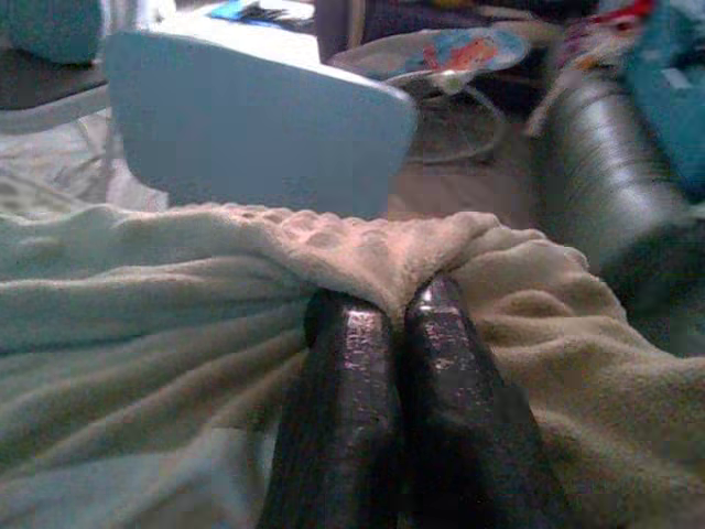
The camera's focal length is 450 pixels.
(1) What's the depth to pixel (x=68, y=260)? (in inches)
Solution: 4.8
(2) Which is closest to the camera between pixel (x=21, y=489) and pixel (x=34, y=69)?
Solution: pixel (x=21, y=489)
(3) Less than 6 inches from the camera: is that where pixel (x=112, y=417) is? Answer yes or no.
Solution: yes
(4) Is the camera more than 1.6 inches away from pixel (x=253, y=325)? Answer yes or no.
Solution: yes
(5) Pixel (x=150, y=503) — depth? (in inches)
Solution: 2.7
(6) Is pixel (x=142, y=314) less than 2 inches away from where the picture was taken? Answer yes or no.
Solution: no
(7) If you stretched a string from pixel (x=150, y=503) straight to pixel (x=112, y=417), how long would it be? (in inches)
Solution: 0.8
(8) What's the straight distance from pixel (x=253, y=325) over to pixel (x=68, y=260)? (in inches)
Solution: 2.5
